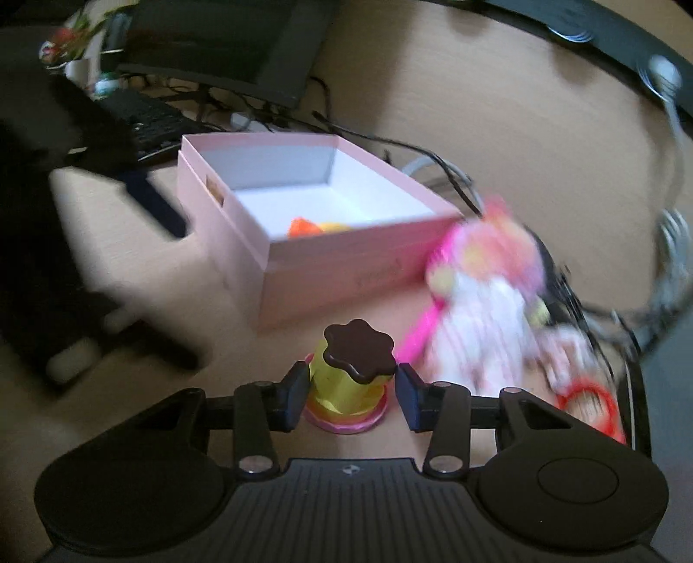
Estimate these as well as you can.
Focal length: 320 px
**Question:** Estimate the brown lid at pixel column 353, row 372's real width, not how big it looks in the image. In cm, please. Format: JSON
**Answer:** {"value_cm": 3.5}

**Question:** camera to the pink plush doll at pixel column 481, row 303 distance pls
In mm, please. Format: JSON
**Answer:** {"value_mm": 199}

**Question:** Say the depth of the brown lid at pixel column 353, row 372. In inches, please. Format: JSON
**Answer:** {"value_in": 4.9}

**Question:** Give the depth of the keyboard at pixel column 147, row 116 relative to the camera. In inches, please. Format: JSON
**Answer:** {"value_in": 14.0}

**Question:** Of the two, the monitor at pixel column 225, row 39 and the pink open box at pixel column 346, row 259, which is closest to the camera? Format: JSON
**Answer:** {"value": "pink open box"}

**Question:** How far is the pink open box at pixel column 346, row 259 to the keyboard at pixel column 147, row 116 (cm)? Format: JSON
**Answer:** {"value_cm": 41.7}

